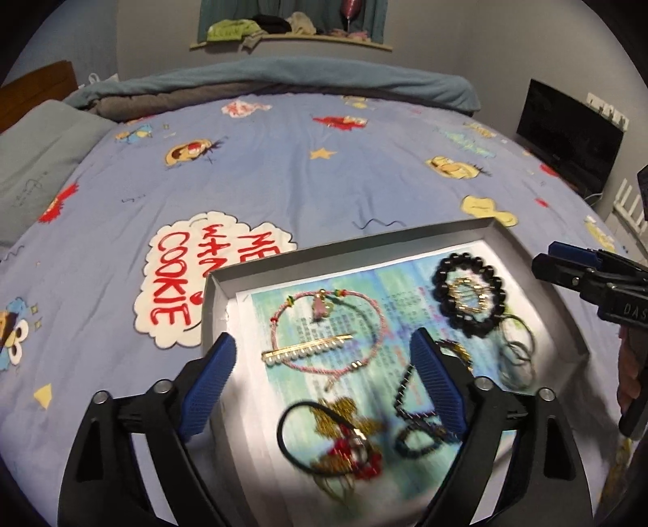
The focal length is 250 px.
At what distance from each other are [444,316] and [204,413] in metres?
0.19

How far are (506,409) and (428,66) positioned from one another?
2.50m

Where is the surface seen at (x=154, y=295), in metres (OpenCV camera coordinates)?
(-0.147, 0.024, 0.179)

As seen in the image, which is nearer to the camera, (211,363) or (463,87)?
(211,363)

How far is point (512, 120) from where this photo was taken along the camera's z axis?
1134 mm

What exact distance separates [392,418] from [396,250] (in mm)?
139

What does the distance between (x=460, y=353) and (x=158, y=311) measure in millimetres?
243

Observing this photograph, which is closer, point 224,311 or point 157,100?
point 224,311

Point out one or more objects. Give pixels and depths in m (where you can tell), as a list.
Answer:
- black hair tie (302, 436)
- black bead bracelet (470, 298)
- dark small-bead bracelet (413, 422)
- pink cord bracelet (328, 330)
- grey tray (348, 248): 0.196 m
- printed paper (389, 292): 0.202 m

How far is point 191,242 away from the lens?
0.22 metres

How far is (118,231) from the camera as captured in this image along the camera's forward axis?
22.9cm

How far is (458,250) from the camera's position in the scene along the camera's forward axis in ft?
0.77

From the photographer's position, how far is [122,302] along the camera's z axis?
170 millimetres

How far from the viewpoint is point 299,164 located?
35.2cm

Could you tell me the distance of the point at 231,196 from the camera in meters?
0.29

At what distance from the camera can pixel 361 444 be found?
119mm

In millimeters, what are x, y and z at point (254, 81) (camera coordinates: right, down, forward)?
(-247, -664, 683)

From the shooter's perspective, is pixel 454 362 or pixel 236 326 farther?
pixel 236 326
